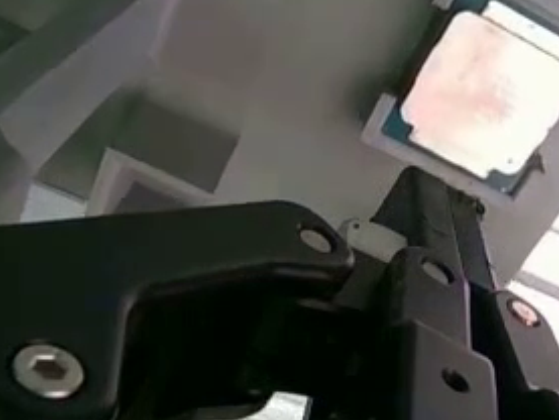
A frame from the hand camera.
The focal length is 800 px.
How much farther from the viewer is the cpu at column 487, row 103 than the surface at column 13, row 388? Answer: ~6.5 in
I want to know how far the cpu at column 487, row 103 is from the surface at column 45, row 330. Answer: ~7.2 in
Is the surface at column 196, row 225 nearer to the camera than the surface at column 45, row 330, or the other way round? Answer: the surface at column 45, row 330
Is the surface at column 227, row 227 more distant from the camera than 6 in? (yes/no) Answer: no
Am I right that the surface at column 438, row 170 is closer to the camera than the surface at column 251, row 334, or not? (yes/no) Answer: no
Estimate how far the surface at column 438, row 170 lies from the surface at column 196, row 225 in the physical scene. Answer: ~6.2 in
